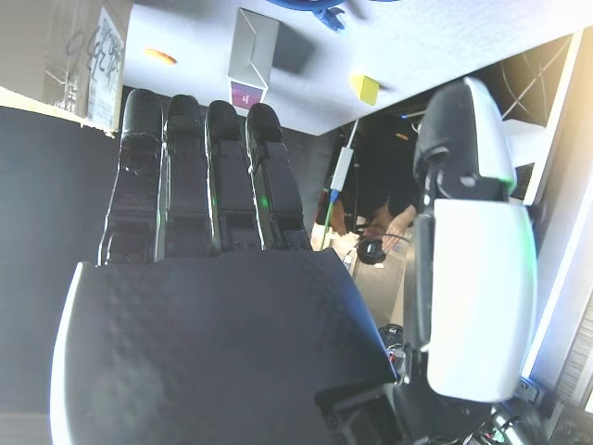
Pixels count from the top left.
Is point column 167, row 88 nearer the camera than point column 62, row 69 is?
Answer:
no
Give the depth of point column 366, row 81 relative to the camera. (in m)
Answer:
Approximately 0.387 metres.
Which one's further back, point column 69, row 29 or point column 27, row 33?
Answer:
I think point column 69, row 29.
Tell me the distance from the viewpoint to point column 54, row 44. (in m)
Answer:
I'd estimate 0.179 metres.
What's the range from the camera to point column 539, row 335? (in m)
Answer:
Estimated at 0.394 metres.
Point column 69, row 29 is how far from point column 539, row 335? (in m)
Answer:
0.605 metres
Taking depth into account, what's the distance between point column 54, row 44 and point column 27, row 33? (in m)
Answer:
Estimated: 0.028 metres.
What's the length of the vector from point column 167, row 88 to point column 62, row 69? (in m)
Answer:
Estimated: 0.554 metres.
